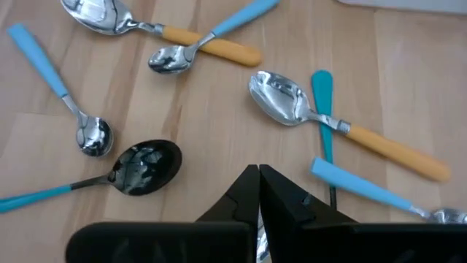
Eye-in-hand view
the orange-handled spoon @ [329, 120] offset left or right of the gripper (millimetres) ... 73 to the right
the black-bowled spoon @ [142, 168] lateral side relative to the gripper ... left
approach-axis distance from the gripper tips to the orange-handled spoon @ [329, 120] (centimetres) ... 10.4
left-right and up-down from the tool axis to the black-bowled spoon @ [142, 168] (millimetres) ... 80 to the left, then 32 down
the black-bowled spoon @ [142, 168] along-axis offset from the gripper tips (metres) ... 0.062
